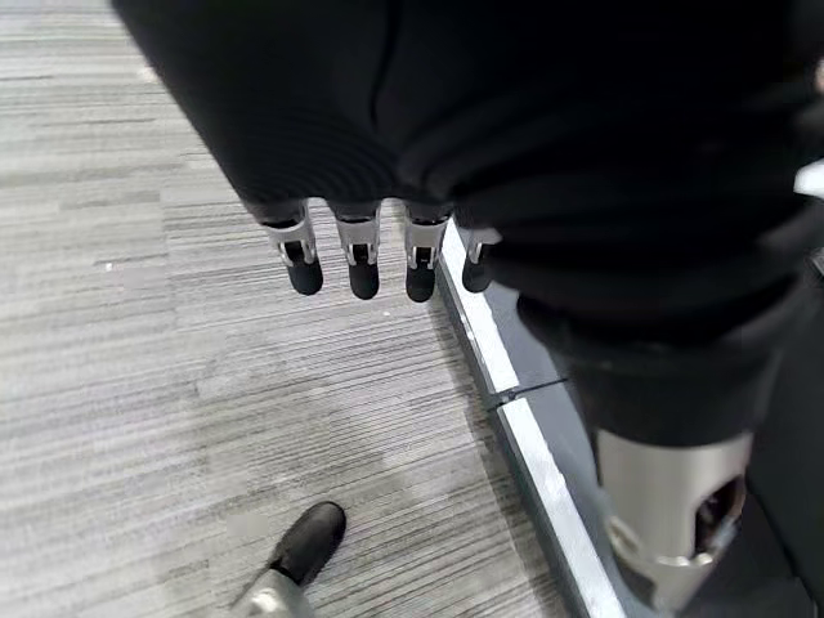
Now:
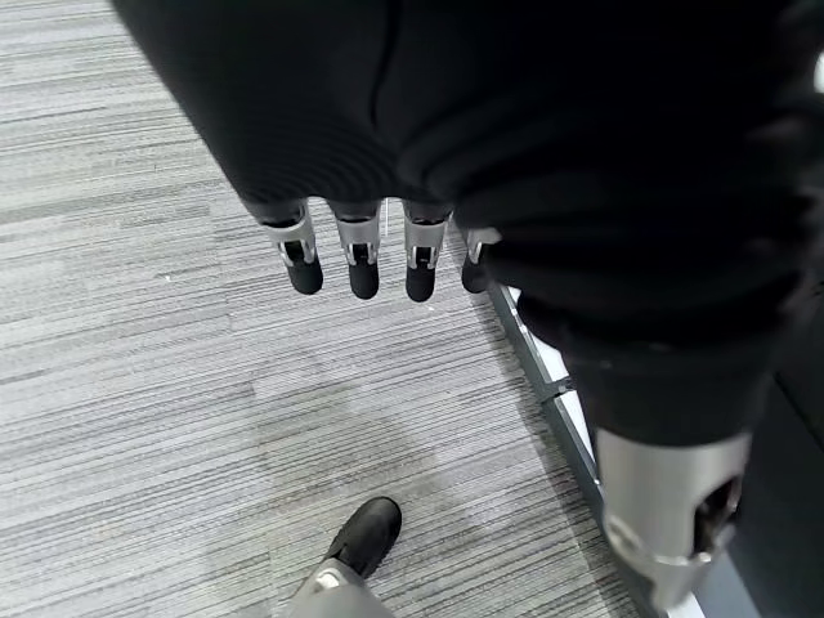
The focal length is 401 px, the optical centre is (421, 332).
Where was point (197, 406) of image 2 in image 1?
[135, 405]
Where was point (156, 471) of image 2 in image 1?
[87, 474]
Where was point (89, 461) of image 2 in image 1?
[13, 461]
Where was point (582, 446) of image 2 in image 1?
[521, 453]
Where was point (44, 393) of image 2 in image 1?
out of view
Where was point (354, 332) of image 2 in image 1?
[308, 334]
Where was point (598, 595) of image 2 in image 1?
[530, 594]
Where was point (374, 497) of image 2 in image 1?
[319, 502]
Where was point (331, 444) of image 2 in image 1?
[277, 448]
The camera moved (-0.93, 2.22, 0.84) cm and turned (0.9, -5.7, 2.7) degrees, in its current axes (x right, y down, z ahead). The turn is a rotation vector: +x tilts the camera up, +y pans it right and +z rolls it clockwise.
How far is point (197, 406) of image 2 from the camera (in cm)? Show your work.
In image 1: (135, 405)
Lens distortion: small
Without the rotation = (135, 405) rotated by (-0.9, 5.7, -2.7) degrees = (194, 419)
Shift in y = 419 - 406 = 13 px
Pixels from centre = 419 - 332 = 87 px
Depth = (focal length × move down - pixels from centre × move ahead) / shift = (401 × 2.22 - 87 × 0.84) / 13 = (890.22 - 73.08) / 13 = 817.14 / 13 = 62.9 cm
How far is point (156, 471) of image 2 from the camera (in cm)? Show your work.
In image 1: (87, 474)
Lens distortion: small
Without the rotation = (87, 474) rotated by (-0.9, 5.7, -2.7) degrees = (154, 484)
Shift in y = 484 - 471 = 13 px
Pixels from centre = 484 - 332 = 152 px
Depth = (focal length × move down - pixels from centre × move ahead) / shift = (401 × 2.22 - 152 × 0.84) / 13 = (890.22 - 127.68) / 13 = 762.54 / 13 = 58.7 cm
